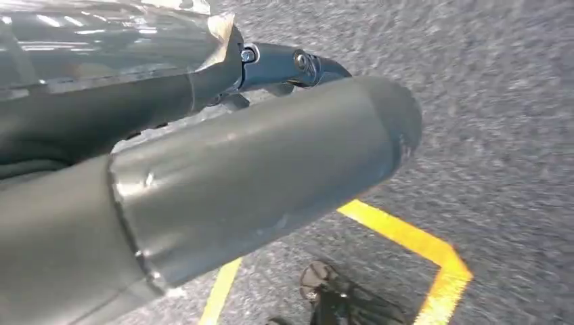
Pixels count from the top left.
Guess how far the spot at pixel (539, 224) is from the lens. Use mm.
391
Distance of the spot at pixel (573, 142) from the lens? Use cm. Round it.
39
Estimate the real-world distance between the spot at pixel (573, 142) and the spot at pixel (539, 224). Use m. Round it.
0.12
